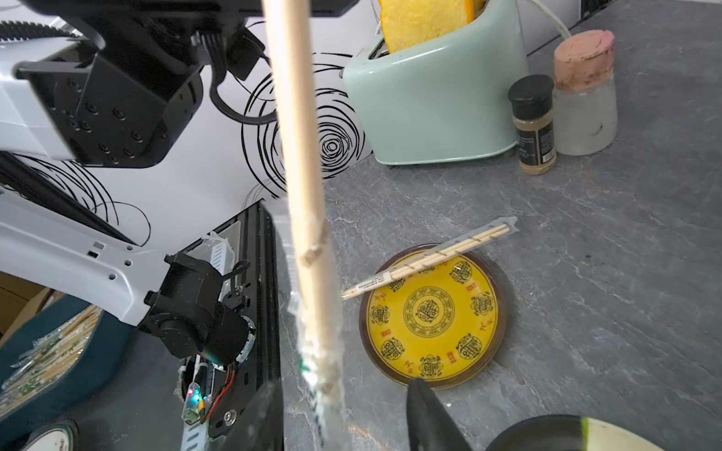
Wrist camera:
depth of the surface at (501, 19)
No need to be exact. 33 centimeters
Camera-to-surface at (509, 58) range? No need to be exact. 35 centimeters
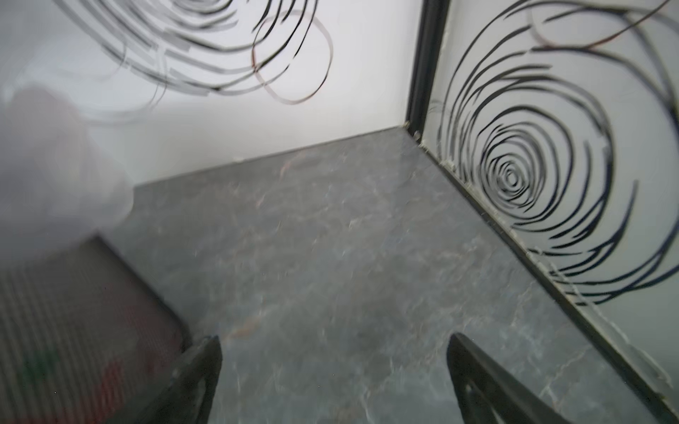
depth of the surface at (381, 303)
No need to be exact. 23 centimeters
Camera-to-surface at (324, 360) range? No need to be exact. 20 centimeters
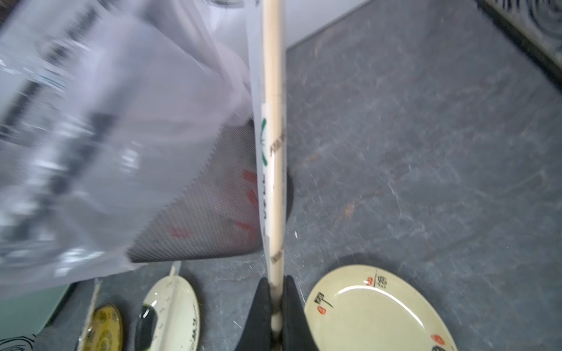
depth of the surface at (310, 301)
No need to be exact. 25 centimeters
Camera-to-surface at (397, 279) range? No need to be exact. 22 centimeters
